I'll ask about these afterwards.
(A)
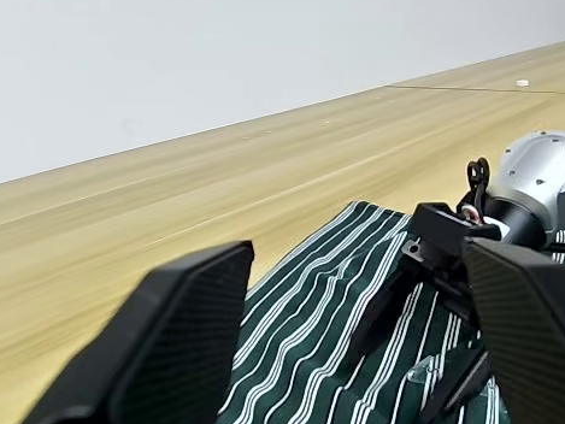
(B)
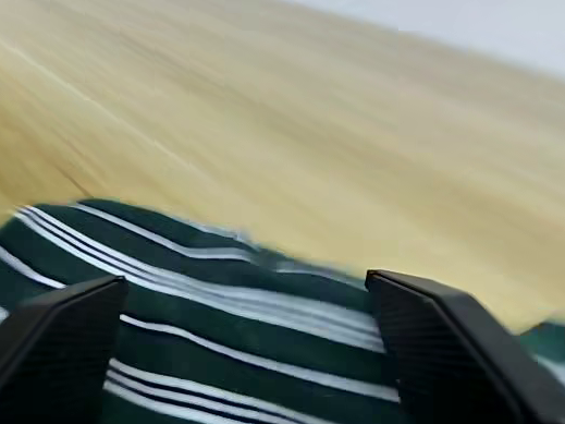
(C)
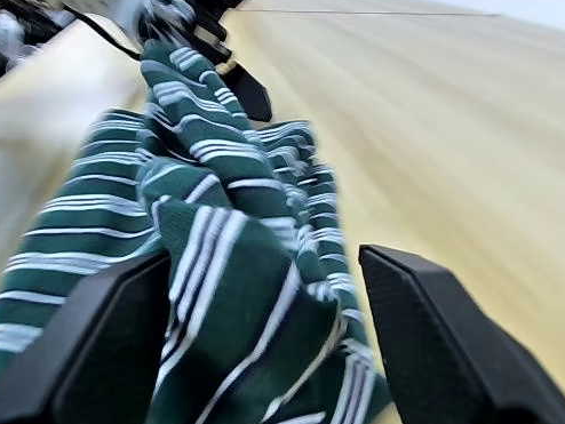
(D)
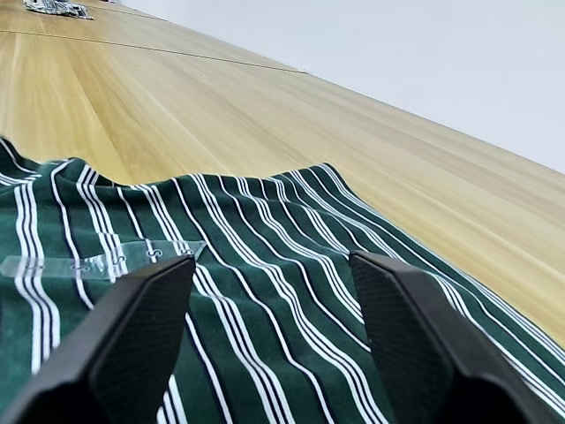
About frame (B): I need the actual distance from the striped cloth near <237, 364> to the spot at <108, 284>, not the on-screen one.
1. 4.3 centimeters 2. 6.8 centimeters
1.
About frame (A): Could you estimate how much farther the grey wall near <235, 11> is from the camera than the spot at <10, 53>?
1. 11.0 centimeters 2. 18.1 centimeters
1.
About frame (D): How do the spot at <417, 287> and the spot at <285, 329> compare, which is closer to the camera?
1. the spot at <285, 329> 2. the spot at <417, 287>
2.
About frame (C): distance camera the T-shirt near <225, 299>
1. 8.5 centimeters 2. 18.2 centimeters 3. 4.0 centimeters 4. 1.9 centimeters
1.
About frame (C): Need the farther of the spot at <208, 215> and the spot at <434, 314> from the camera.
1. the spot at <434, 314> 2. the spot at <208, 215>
2.
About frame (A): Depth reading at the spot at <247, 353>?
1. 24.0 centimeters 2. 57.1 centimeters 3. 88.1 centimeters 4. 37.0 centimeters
1.
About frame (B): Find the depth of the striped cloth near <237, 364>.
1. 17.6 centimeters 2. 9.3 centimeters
2.
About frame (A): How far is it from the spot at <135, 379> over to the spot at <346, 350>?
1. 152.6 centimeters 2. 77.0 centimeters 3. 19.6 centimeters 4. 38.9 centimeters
3.
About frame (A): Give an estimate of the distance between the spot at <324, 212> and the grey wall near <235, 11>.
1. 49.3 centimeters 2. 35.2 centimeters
1.
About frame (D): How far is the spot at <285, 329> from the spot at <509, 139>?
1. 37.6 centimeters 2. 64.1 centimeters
2.
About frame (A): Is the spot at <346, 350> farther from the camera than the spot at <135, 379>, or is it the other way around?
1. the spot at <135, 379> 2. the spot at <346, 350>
2.
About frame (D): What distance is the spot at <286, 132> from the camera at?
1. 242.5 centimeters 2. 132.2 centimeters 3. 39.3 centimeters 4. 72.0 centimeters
3.
